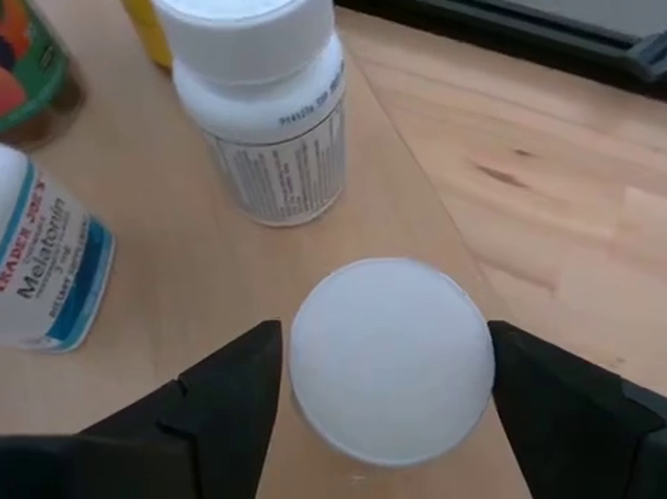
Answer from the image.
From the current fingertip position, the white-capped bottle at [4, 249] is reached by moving 3.9 inches to the left, 0.7 inches up and 0.7 inches forward.
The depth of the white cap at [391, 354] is 3.9 inches.
